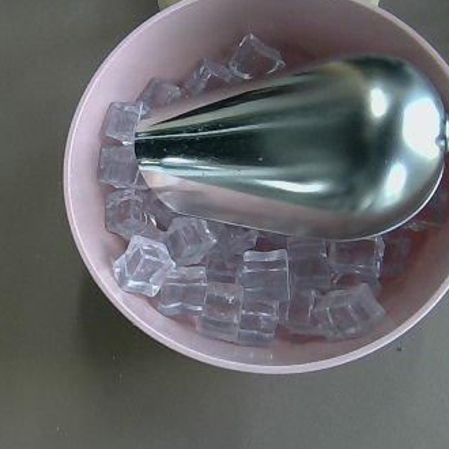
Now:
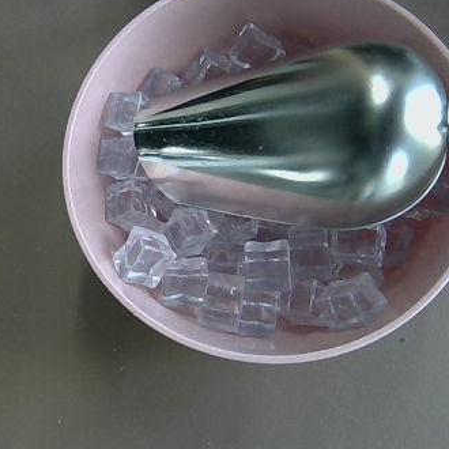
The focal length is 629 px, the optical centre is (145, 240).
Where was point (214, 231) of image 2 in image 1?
[213, 241]
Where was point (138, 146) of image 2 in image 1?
[138, 155]
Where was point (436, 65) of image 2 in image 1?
[434, 79]
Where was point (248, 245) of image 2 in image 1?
[247, 255]
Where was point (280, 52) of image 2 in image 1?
[280, 63]
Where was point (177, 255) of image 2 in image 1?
[176, 264]
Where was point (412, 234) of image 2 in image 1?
[410, 245]
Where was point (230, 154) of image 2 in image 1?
[230, 165]
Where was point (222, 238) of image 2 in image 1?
[221, 248]
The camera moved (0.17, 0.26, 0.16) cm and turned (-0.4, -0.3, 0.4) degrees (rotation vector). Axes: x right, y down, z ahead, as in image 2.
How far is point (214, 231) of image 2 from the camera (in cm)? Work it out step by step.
Same point in image 1: (213, 241)
Lens distortion: small
Corrected for the turn = (213, 241) rotated by (0.4, 0.3, -0.4) degrees = (216, 236)
Shift in y = 236 - 231 = 5 px, too small to triangulate
Depth ≈ 33.1 cm
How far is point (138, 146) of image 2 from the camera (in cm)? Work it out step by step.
Same point in image 1: (138, 155)
Lens distortion: small
Corrected for the turn = (138, 155) rotated by (0.4, 0.3, -0.4) degrees = (141, 151)
Shift in y = 151 - 146 = 5 px, too small to triangulate
Depth ≈ 32.3 cm
